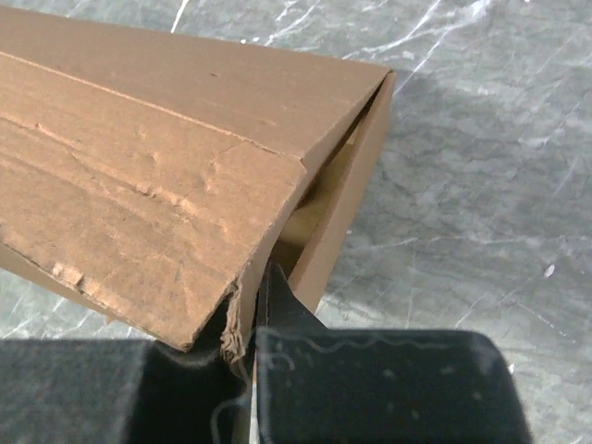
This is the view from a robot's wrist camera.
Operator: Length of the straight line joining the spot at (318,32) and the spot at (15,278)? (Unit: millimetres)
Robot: approx 346 mm
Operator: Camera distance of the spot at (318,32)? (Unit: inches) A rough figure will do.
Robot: Maybe 12 in.
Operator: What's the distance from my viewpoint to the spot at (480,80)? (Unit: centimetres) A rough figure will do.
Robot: Approximately 28 cm.
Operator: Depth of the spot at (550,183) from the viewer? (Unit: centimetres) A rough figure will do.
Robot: About 27 cm from the camera.
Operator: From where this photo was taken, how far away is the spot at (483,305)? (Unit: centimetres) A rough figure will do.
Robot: I'd say 27 cm.
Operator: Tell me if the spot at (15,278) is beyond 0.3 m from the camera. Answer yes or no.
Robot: Yes.
